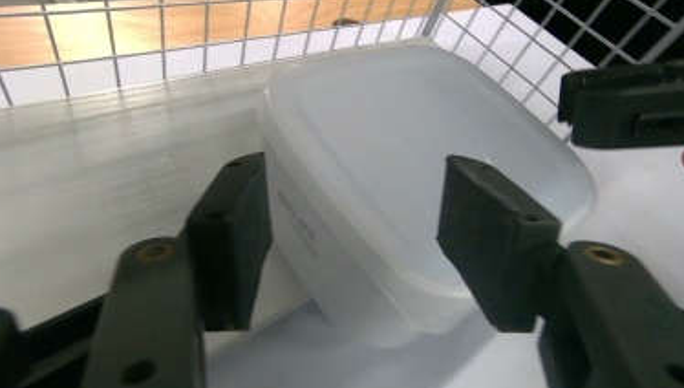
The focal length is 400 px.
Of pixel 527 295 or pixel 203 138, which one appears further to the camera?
pixel 203 138

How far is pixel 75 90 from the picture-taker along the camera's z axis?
0.221 metres

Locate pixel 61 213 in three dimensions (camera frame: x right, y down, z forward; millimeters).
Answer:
(-116, 8, 158)

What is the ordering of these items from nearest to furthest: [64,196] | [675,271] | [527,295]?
[527,295]
[64,196]
[675,271]

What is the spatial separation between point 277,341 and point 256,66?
0.180 metres

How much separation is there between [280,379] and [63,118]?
0.163 m

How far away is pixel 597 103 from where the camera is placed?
164 millimetres

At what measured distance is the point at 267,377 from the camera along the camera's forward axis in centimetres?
15.9

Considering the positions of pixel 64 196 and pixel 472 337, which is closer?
pixel 64 196

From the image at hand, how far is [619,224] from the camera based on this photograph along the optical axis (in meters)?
0.297

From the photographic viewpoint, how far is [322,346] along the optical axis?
17.3 cm

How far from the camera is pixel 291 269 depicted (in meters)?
0.175

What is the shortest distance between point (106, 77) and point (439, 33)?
0.329 m

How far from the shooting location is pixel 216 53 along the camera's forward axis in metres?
0.289

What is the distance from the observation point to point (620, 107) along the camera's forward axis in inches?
6.39

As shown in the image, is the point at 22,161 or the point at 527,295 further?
the point at 22,161

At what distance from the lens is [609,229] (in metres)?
0.290

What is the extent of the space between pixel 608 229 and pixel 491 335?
0.152 meters

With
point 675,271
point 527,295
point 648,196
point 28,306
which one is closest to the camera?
point 527,295

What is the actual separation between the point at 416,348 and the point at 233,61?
230 mm

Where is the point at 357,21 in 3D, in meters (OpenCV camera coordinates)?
(0.015, -0.176, 0.403)

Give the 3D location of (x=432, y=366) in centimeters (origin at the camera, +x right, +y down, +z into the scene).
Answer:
(4.2, 8.0, 18.3)

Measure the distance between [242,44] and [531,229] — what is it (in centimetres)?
26.8
